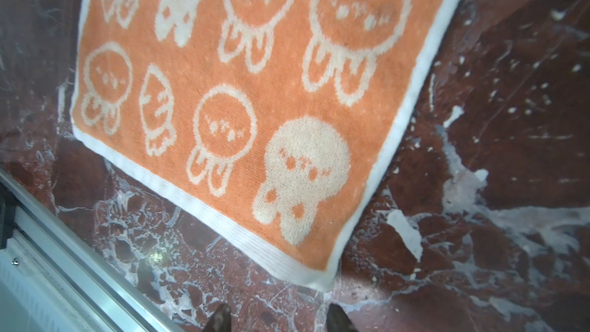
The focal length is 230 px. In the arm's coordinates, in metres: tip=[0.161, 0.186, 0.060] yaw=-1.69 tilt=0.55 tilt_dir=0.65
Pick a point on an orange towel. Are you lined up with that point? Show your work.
Orange towel: at (247, 91)
Spot straight below the gripper: (302, 269)
Gap right in the image ≈ -0.036 m
Gap up in the image ≈ 0.101 m
Image right, in the arm's axes = (cos(yaw), sin(yaw)) = (cos(-1.69), sin(-1.69)) = (-0.119, -0.993)
Image up, in the arm's axes = (-sin(yaw), cos(yaw)) = (0.993, -0.119)
Move = gap right × image right + gap up × image up = -0.036 × (-0.119, -0.993) + 0.101 × (0.993, -0.119) = (0.105, 0.024) m
Target = tip + move = (0.161, 0.186) + (0.105, 0.024) = (0.266, 0.210) m
Length of the move = √(0.105² + 0.024²) = 0.108 m
Lined up (within 0.02 m)? 0.108 ≥ 0.02, so no
